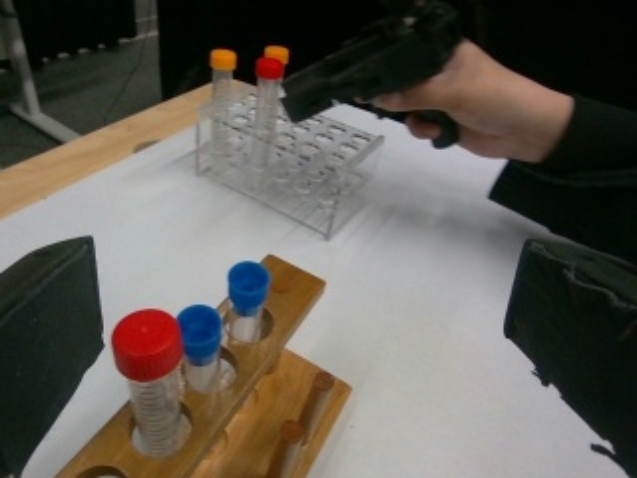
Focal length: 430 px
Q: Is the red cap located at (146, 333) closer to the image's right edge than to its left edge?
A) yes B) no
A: B) no
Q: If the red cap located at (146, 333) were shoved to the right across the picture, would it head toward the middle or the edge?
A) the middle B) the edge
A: A) the middle
